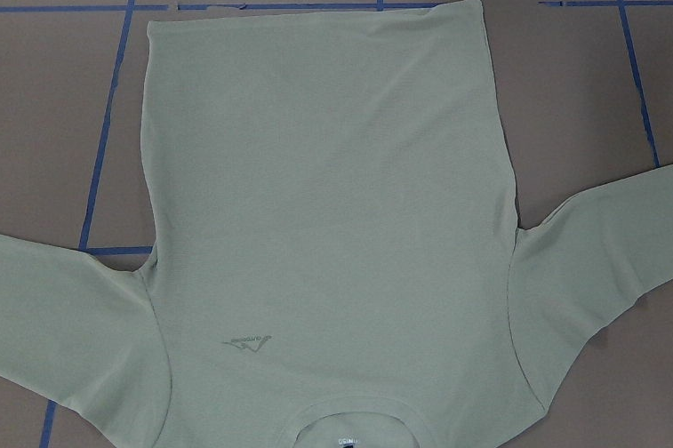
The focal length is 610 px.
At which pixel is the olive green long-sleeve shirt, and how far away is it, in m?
(340, 260), 0.814 m
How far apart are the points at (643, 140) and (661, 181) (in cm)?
7.1
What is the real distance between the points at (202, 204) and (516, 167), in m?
0.443
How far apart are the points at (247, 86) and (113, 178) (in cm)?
22.5
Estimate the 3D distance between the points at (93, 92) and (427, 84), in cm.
49.6
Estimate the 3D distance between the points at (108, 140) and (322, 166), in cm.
30.9
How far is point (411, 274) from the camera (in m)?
0.813
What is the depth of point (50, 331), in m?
0.761
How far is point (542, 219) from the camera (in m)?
0.831
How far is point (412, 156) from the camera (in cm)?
88.3
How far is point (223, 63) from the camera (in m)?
0.932
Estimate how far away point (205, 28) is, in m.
0.960
